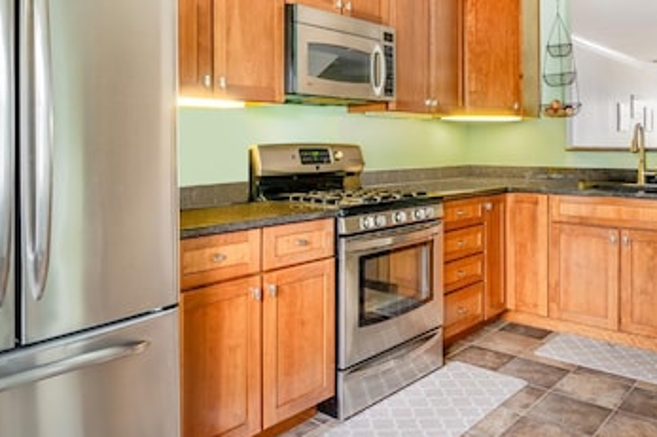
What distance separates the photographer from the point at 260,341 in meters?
2.36

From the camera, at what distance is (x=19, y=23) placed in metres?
1.42

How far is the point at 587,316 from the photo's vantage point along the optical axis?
3.50m

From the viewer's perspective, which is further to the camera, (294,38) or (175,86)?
(294,38)

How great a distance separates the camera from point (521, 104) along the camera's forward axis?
385cm

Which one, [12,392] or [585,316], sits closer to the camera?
[12,392]

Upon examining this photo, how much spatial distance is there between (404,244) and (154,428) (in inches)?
57.9

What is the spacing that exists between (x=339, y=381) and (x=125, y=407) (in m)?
1.13

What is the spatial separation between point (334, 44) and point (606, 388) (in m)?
2.19

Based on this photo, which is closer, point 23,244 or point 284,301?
point 23,244

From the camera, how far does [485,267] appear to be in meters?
3.65

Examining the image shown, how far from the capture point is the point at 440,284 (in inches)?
125

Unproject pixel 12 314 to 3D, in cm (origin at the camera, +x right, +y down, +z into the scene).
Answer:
(-73, 22, 149)

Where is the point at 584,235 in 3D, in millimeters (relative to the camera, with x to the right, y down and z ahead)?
(1592, 105, 3463)

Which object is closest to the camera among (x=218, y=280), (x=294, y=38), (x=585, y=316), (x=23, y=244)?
(x=23, y=244)

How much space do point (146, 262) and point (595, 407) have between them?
6.95 ft

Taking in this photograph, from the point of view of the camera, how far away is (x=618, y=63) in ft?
26.1

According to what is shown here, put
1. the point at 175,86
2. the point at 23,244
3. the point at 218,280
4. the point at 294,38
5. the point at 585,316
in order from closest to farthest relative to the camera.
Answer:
the point at 23,244
the point at 175,86
the point at 218,280
the point at 294,38
the point at 585,316

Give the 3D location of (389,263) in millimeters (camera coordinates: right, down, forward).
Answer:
(309, 216, 2863)

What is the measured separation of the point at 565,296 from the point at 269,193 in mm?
1977

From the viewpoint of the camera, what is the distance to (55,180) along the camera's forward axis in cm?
151

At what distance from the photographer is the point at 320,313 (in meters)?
2.58

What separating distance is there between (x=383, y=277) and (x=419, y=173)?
140 centimetres
